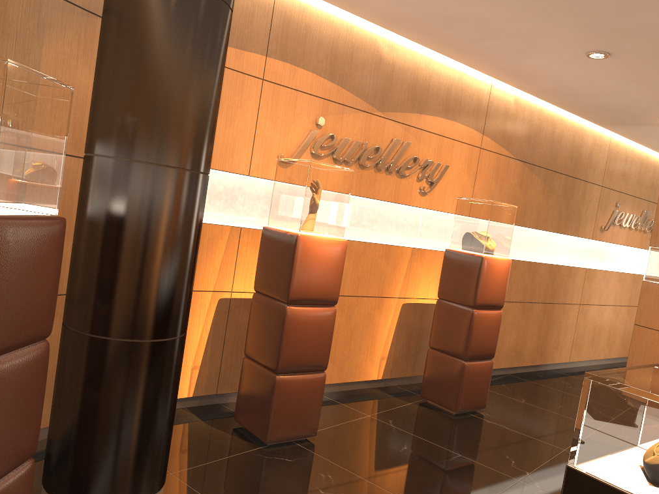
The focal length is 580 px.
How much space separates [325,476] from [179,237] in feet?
6.22

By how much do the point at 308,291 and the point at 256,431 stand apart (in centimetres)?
106

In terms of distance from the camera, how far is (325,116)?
4.87 metres

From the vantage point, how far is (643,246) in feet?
29.9

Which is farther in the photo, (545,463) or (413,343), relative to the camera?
(413,343)

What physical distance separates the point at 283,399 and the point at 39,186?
2388 millimetres

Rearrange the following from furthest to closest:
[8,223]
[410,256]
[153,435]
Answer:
1. [410,256]
2. [153,435]
3. [8,223]

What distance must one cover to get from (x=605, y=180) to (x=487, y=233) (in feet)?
12.4

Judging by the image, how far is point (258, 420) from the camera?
159 inches

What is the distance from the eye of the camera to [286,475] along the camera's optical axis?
11.9 ft

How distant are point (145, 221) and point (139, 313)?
0.44 m

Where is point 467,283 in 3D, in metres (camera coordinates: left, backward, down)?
(-1.26, -5.30, 0.34)

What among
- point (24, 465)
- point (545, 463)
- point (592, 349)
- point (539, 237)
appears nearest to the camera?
point (24, 465)

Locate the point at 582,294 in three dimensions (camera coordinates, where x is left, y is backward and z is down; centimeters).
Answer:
(-355, -811, 67)

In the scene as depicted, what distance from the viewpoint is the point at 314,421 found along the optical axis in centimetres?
420

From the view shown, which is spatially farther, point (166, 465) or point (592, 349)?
point (592, 349)

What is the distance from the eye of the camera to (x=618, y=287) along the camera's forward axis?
8751mm

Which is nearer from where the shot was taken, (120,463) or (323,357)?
(120,463)

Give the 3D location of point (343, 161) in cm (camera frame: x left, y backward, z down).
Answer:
(-12, -506, -75)

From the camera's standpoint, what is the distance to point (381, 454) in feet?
13.7

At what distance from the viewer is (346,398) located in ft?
17.5

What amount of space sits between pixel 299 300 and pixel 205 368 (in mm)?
1099

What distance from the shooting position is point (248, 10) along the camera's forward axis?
4273 millimetres
